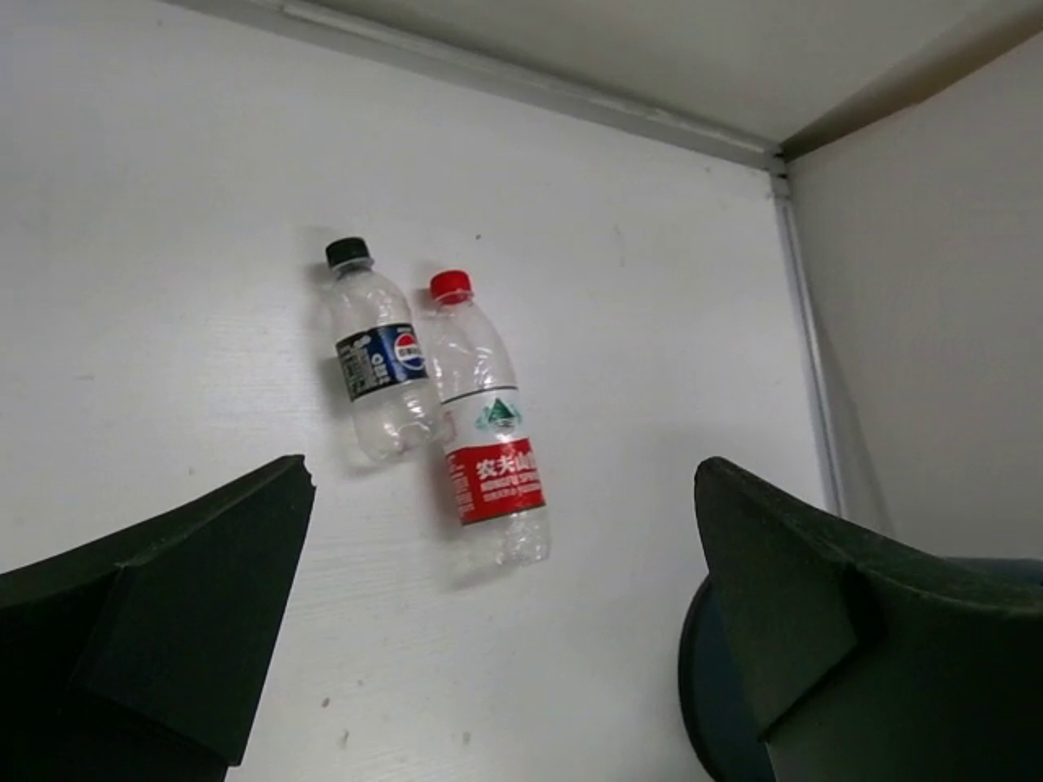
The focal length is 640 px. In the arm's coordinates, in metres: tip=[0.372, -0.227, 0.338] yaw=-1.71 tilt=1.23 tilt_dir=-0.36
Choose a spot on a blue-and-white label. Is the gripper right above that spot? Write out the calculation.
Blue-and-white label: pixel (382, 357)
Where the gripper would land: (262, 540)
Gap right in the picture ≈ 0.053 m
Gap up in the picture ≈ 0.117 m
Picture right, in the arm's axes = (cos(yaw), sin(yaw)) = (cos(-1.71), sin(-1.71)) = (-0.139, -0.990)
Picture up, in the arm's axes = (-sin(yaw), cos(yaw)) = (0.990, -0.139)
Move = gap right × picture right + gap up × picture up = 0.053 × (-0.139, -0.990) + 0.117 × (0.990, -0.139) = (0.108, -0.069) m
Goal = tip + move = (0.372, -0.227) + (0.108, -0.069) = (0.480, -0.296) m
Length of the move = √(0.108² + (-0.069)²) = 0.128 m
Lined up (within 0.02 m)? 0.128 ≥ 0.02, so no
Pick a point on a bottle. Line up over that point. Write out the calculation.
Bottle: pixel (393, 395)
Where the gripper would land: (262, 540)
Gap right in the picture ≈ 0.064 m
Gap up in the picture ≈ 0.093 m
Picture right, in the arm's axes = (cos(yaw), sin(yaw)) = (cos(-1.71), sin(-1.71)) = (-0.139, -0.990)
Picture up, in the arm's axes = (-sin(yaw), cos(yaw)) = (0.990, -0.139)
Move = gap right × picture right + gap up × picture up = 0.064 × (-0.139, -0.990) + 0.093 × (0.990, -0.139) = (0.083, -0.076) m
Goal = tip + move = (0.372, -0.227) + (0.083, -0.076) = (0.455, -0.303) m
Length of the move = √(0.083² + (-0.076)²) = 0.113 m
Lined up before the move (within 0.02 m)? 0.113 ≥ 0.02, so no
